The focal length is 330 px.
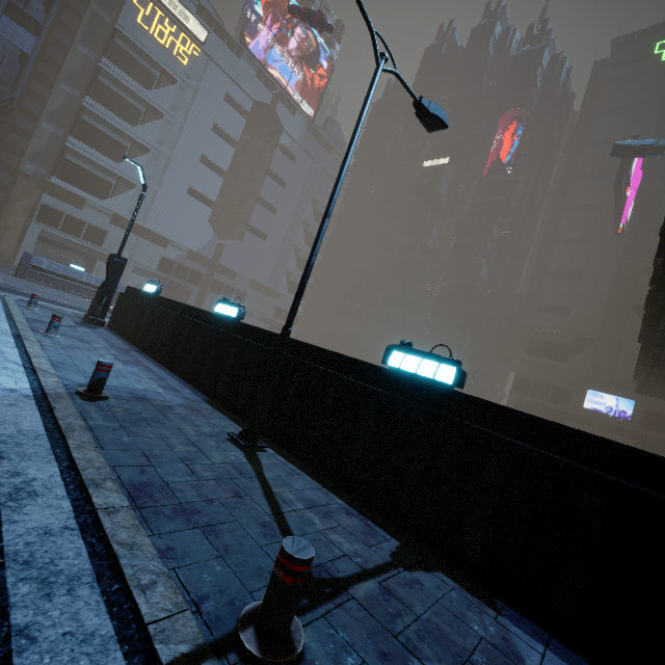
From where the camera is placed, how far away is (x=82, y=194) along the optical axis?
153 ft

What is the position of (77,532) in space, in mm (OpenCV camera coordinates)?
(-1964, 1540, 2561)

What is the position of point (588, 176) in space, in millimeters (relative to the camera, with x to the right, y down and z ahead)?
(43643, -26646, 56656)

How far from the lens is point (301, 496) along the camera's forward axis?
4.45 m

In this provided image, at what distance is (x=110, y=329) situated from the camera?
13992mm

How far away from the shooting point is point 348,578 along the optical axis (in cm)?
307

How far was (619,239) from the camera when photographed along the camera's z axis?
51.2m

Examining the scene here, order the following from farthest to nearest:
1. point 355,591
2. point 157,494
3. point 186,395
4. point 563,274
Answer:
point 563,274, point 186,395, point 157,494, point 355,591

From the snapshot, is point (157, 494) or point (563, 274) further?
point (563, 274)

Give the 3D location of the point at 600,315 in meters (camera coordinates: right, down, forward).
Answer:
(40.39, -2.59, 50.19)

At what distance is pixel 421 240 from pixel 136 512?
73.3 m

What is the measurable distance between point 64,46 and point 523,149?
8094 centimetres

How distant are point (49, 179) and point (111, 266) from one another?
153 ft

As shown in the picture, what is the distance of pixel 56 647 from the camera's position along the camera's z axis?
5.63 feet

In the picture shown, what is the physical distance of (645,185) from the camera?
167 ft

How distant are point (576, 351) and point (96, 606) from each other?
62.8 m

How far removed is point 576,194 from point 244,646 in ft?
242

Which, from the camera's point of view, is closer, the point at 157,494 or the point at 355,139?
the point at 157,494

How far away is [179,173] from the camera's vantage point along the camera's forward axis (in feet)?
181

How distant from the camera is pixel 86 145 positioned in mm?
46031

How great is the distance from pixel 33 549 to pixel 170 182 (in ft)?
207

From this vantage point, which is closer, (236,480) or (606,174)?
(236,480)

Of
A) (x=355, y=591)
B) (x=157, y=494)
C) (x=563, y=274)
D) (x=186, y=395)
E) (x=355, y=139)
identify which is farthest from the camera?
(x=563, y=274)
